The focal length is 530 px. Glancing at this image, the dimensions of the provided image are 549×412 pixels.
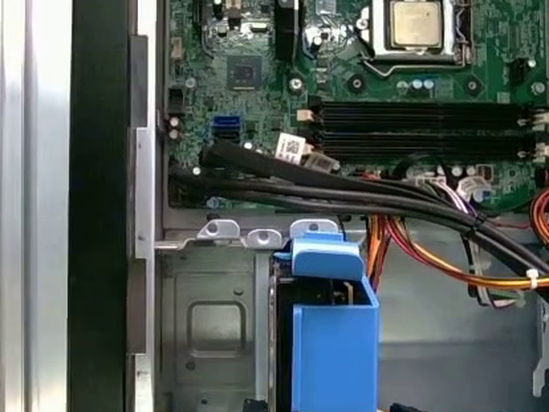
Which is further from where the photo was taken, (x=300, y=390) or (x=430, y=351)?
(x=430, y=351)

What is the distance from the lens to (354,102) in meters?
0.328

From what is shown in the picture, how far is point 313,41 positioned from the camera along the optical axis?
1.072ft

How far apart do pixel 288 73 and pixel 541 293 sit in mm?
193

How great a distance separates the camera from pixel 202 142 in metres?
0.326

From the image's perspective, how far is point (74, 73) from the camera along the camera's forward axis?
0.565 ft

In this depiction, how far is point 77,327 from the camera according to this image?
0.167 m

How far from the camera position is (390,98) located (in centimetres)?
33.5

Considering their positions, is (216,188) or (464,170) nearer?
(216,188)

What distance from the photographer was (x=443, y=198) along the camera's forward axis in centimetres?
29.6

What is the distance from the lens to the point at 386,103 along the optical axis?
1.081 feet

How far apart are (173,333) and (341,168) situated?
0.149 m

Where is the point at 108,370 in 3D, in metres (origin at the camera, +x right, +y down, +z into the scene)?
(-0.053, 0.053, 0.167)

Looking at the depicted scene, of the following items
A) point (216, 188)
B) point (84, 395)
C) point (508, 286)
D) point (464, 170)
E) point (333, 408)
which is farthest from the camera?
point (464, 170)

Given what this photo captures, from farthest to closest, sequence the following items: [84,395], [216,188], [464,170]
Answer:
1. [464,170]
2. [216,188]
3. [84,395]

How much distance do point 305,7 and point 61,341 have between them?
0.264 m

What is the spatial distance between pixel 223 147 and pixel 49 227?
0.145m

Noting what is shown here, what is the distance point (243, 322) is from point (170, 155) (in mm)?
116

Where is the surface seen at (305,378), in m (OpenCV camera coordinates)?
(0.007, 0.040, 0.119)

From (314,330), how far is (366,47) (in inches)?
10.08

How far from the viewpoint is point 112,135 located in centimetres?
17.2

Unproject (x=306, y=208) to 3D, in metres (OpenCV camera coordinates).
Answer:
(0.016, 0.001, 0.260)

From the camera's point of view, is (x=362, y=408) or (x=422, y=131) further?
(x=422, y=131)
